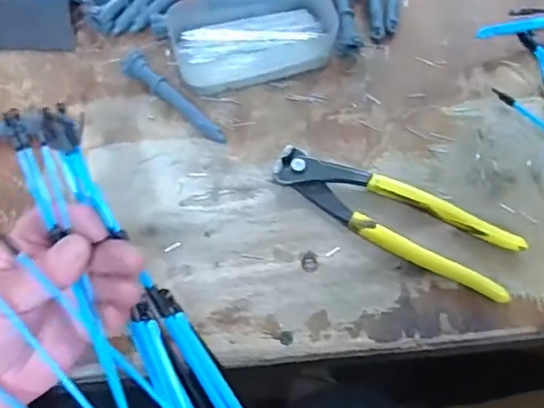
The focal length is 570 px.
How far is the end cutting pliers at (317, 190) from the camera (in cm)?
37.2
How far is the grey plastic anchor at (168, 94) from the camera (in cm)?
40.4
